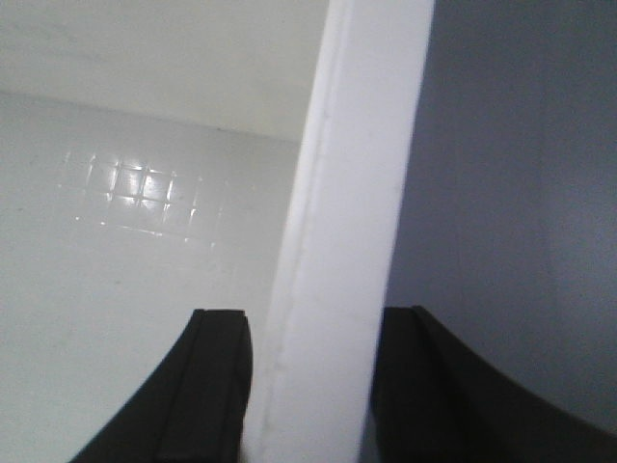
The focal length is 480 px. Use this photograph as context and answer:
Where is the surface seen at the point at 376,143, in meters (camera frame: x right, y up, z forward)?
(0.012, 0.013, 0.084)

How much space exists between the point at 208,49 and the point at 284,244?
15.9 centimetres

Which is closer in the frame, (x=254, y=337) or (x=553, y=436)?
(x=553, y=436)

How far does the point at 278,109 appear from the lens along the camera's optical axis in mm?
265

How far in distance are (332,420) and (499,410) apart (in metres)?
0.03

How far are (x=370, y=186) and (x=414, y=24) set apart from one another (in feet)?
0.10

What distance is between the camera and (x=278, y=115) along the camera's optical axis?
273mm

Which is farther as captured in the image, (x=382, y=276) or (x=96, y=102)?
(x=96, y=102)

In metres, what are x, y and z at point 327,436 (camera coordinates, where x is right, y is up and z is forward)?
(0.003, -0.034, 0.074)

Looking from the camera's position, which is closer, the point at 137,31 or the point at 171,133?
the point at 137,31

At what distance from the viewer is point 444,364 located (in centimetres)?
9.0

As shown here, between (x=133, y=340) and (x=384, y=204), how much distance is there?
254 millimetres

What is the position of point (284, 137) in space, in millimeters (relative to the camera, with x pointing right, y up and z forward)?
(-15, 50, 305)

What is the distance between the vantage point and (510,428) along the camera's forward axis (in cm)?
7.1

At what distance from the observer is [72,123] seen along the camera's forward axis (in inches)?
12.52

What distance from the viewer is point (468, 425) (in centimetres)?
7.6

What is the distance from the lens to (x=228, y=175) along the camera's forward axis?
0.31m

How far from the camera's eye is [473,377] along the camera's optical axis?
8.7 cm

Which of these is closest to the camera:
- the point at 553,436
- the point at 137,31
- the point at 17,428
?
the point at 553,436

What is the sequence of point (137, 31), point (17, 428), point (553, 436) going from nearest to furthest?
point (553, 436) → point (137, 31) → point (17, 428)

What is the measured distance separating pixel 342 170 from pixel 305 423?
42 millimetres

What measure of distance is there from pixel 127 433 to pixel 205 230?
0.758 feet

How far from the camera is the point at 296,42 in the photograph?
0.625ft
